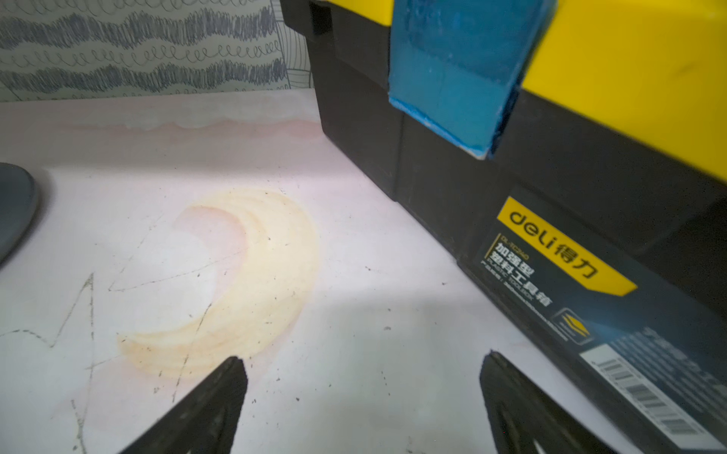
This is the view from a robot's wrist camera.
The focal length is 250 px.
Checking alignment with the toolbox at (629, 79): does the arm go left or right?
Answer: right
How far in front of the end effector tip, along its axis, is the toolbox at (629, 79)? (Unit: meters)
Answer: 0.008 m
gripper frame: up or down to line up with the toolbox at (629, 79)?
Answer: up
